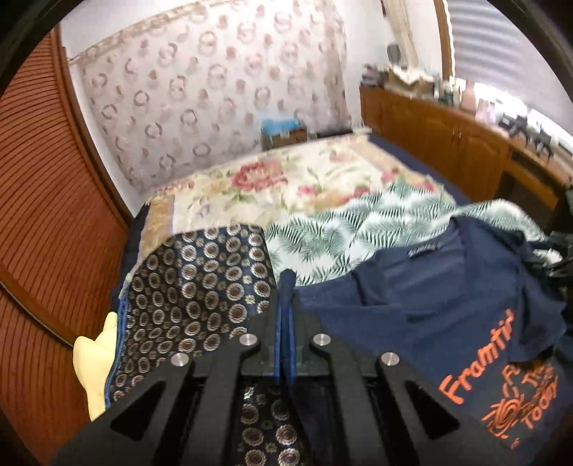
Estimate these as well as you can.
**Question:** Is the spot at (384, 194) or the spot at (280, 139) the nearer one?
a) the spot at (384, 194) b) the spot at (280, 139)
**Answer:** a)

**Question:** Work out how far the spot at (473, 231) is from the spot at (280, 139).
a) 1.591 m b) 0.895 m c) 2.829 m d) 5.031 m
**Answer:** a)

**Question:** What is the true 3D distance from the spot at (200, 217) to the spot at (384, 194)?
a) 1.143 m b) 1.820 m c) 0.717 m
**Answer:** c)

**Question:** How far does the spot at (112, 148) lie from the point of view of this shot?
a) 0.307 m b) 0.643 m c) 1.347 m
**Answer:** c)

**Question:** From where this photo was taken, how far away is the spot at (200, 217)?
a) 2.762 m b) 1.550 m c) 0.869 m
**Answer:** c)

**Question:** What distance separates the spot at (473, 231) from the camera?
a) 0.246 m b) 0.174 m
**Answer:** a)

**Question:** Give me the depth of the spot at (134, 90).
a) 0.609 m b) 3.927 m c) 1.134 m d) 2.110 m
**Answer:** c)

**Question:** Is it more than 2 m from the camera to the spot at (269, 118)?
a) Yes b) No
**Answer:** b)

